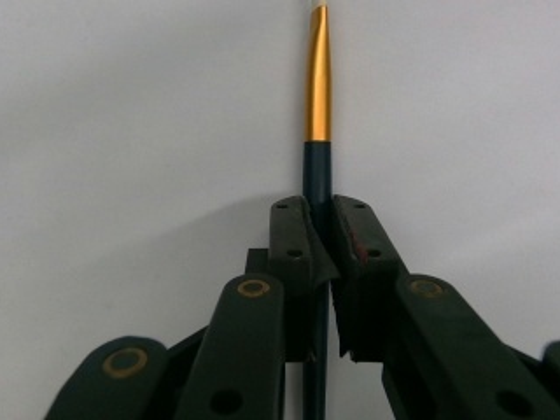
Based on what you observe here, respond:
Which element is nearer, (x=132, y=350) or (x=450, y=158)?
(x=132, y=350)

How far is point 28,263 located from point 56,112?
43mm

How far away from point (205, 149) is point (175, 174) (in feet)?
0.036

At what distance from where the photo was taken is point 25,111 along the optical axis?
10.7 centimetres

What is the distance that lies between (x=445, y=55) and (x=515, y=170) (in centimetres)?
3.8

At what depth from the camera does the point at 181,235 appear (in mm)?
108

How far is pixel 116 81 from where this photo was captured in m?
0.107

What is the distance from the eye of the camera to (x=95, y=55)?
10.6 centimetres

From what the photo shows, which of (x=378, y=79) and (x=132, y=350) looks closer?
(x=132, y=350)

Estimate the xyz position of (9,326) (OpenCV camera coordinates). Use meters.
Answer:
(-0.077, 0.033, 0.108)

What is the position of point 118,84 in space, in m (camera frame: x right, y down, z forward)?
(-0.046, -0.035, 0.107)

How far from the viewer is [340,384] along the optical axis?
96 millimetres

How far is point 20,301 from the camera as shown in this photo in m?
0.108

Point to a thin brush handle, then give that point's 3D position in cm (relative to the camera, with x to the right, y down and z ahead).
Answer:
(317, 184), at (1.0, -0.7, 10.2)

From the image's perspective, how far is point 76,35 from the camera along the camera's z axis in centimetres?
10.6

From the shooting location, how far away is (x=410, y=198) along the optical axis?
10.8 centimetres

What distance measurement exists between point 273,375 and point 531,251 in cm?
9.3
